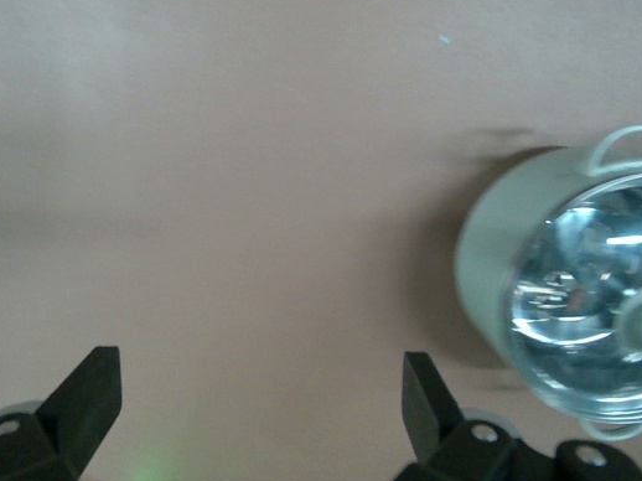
How far back from the lens is the lid at (595, 310)? (Unit: centimetres) Format: JSON
=> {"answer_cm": 47.8}
How far is the lid at (595, 310) displaced sideways from the gripper fingers? (Unit: centimetres) Format: JSON Count right as positive.
=> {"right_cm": 31.4}
